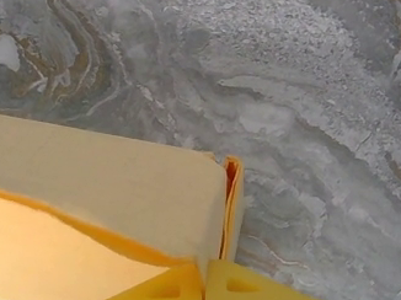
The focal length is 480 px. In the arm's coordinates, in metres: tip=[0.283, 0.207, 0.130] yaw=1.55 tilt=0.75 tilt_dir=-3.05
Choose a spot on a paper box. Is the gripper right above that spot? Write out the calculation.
Paper box: pixel (11, 181)
Going straight down, the gripper lands at: (229, 273)
Gap right in the image: about -0.039 m
Gap up in the image: about 0.021 m
Image right, in the arm's axes = (cos(yaw), sin(yaw)) = (cos(1.55), sin(1.55)) = (0.021, 1.000)
Image up, in the arm's axes = (-sin(yaw), cos(yaw)) = (-1.000, 0.021)
Move = gap right * image right + gap up * image up = -0.039 * (0.021, 1.000) + 0.021 * (-1.000, 0.021) = (-0.022, -0.039) m
Goal = tip + move = (0.283, 0.207) + (-0.022, -0.039) = (0.261, 0.168) m
Distance to move = sqrt((-0.022)^2 + (-0.039)^2) = 0.045 m
Lined up (within 0.02 m)? 0.045 >= 0.02, so no
